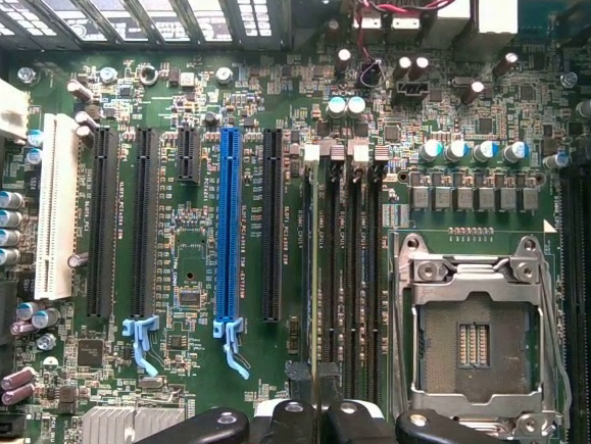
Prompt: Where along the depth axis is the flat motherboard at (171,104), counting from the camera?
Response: 200 millimeters

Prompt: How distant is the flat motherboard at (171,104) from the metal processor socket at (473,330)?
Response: 182 millimeters

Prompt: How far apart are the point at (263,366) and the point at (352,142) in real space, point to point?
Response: 115 millimeters

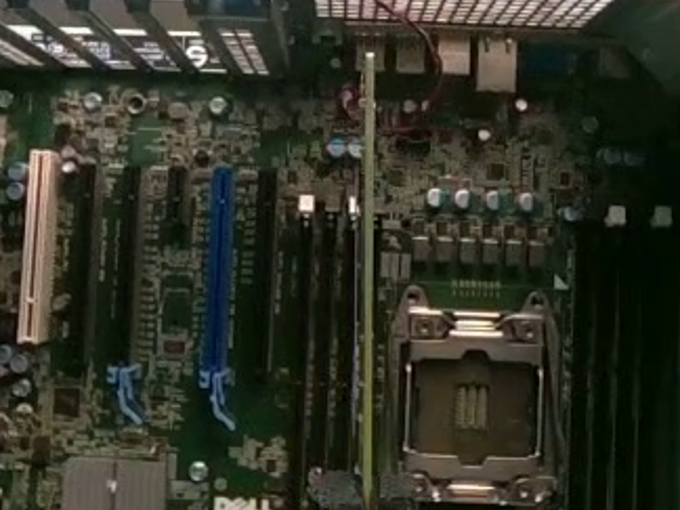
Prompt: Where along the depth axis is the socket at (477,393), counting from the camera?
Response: 377 millimeters

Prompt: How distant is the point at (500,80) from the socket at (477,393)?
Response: 139 millimeters

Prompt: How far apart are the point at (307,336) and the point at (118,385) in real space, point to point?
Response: 86 millimeters

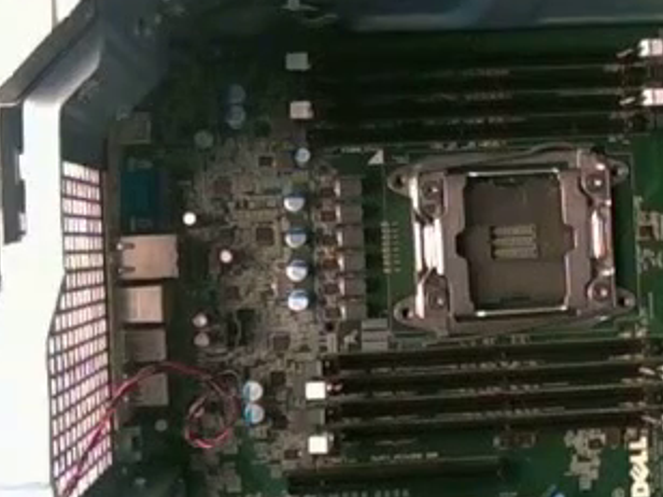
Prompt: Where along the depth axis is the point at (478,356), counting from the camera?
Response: 358 millimeters

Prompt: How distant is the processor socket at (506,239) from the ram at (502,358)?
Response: 50 millimeters

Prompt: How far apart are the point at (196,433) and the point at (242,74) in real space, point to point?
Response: 153 millimeters

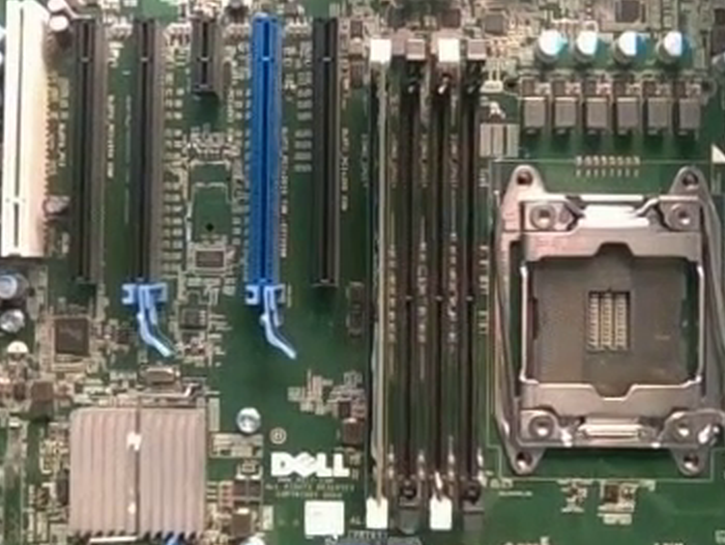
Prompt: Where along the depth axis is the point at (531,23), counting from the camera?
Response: 279 millimeters

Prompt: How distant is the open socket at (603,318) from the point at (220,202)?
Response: 136 millimeters

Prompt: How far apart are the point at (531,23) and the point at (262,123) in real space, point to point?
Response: 99 millimeters

